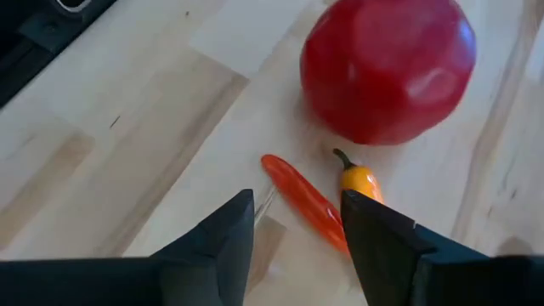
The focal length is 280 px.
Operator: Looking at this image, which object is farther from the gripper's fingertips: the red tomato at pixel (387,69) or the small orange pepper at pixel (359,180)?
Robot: red tomato
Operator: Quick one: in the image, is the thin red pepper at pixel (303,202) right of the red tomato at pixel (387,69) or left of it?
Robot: left
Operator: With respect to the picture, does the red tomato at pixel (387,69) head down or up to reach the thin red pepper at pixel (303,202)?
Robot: down
